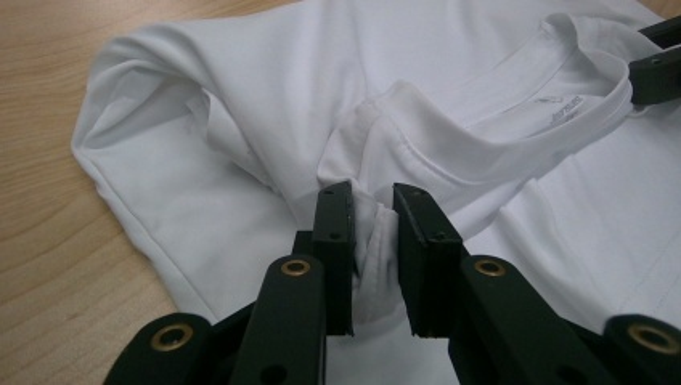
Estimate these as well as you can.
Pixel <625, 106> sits 17.3 centimetres from the camera.
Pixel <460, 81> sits 16.7 centimetres from the camera.
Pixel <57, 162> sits 11.5 centimetres from the camera.
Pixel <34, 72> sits 13.3 centimetres from the camera.
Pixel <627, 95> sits 17.1 centimetres from the camera.
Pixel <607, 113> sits 16.8 centimetres from the camera.
